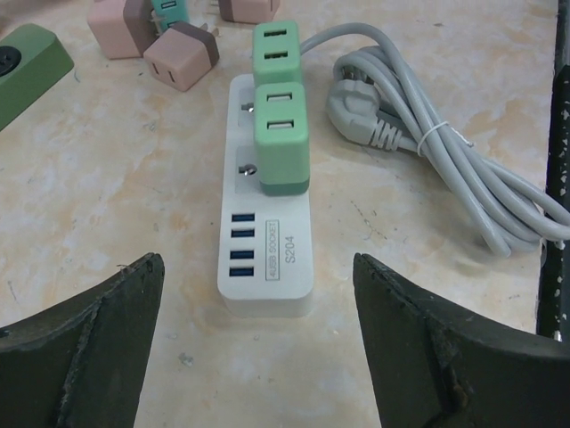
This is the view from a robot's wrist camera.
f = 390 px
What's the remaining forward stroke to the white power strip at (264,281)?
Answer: 1.6 cm
